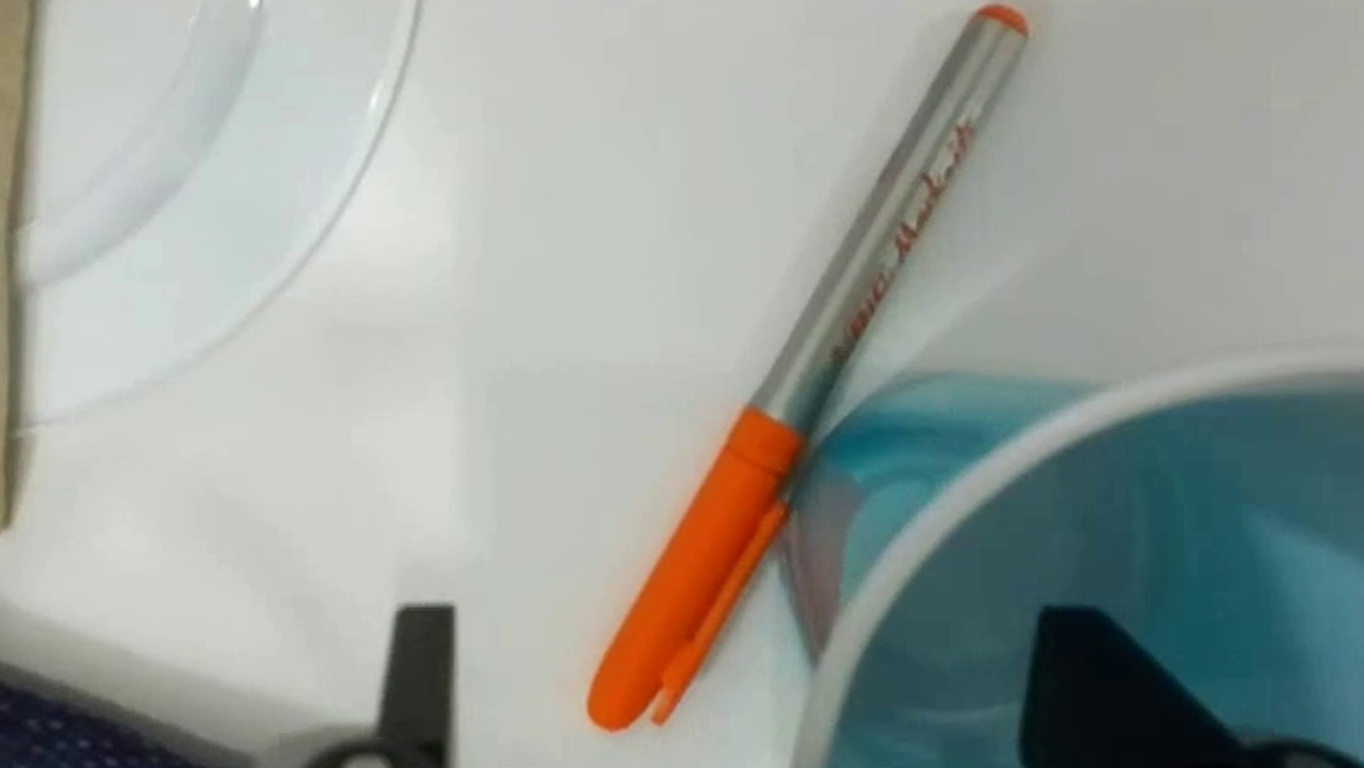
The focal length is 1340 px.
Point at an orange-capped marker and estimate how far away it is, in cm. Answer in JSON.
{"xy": [812, 354], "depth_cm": 23.4}
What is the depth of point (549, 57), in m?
0.23
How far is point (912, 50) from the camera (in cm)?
22.6
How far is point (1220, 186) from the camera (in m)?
0.23
